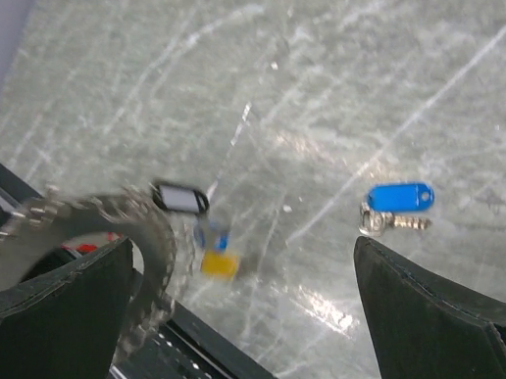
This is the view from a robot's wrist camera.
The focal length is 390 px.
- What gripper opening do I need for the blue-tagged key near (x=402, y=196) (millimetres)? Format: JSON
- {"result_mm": 22}
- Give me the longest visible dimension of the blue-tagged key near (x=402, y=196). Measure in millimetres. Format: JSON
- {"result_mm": 49}
